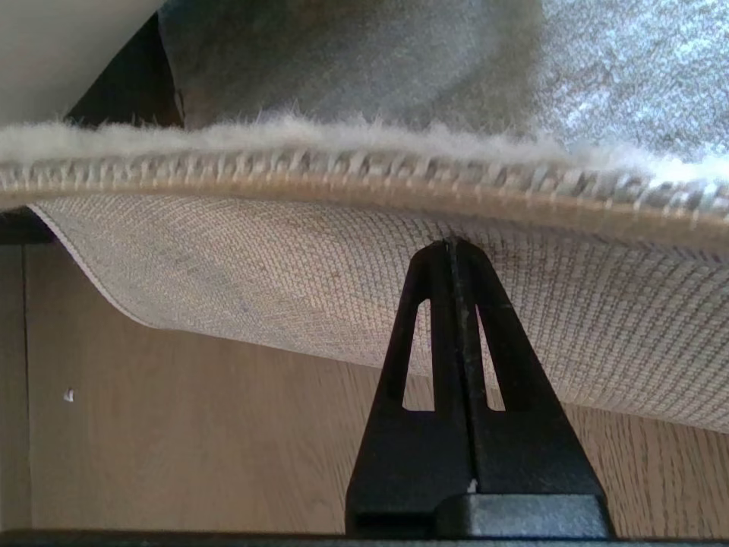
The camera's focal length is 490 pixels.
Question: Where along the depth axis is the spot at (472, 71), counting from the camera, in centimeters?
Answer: 27.5

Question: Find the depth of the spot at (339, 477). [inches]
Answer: 13.0

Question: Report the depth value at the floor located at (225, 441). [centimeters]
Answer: 40.8

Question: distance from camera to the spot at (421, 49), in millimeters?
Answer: 298

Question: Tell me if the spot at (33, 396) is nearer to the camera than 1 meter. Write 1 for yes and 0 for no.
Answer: 1

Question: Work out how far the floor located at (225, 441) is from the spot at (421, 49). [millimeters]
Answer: 330

